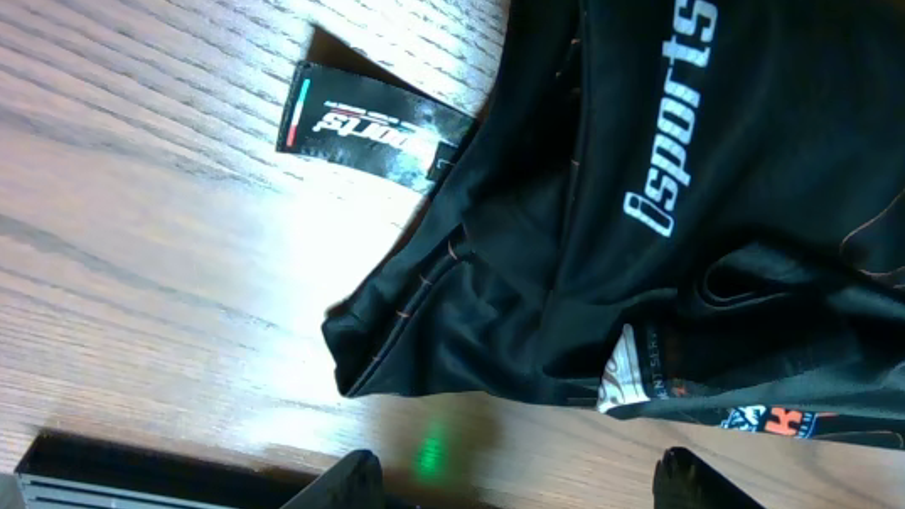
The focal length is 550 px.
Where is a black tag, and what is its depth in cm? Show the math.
Position in the image: (373, 122)
Opposite edges: (286, 100), (452, 157)
Size in pixels = sqrt((452 - 286)**2 + (157 - 100)**2) = 176 px
Actual size ~ 4.6 cm
Depth = focal length * actual size / size in pixels = 550 * 4.6 / 176 = 14.4 cm
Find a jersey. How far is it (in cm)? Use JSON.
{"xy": [786, 233], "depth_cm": 15.6}
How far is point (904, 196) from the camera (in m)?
0.149
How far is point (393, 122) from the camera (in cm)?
15.0
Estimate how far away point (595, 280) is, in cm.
15.7
